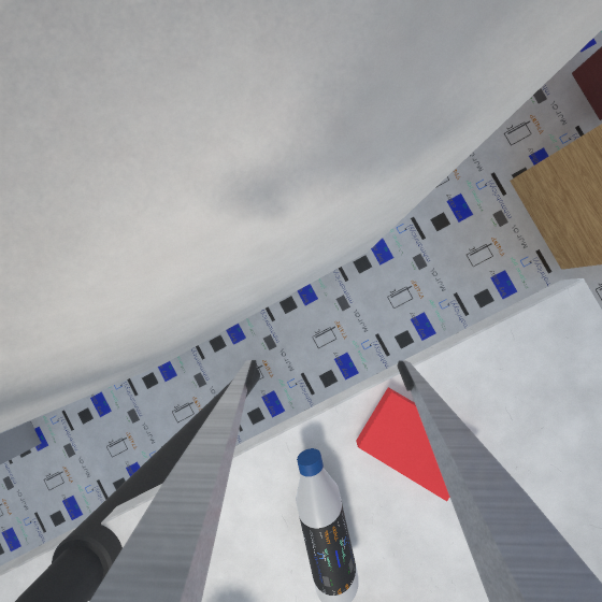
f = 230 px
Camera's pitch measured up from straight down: 4 degrees
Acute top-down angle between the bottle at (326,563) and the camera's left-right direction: 77 degrees
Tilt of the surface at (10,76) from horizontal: 90 degrees
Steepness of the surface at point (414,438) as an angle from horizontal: 0 degrees
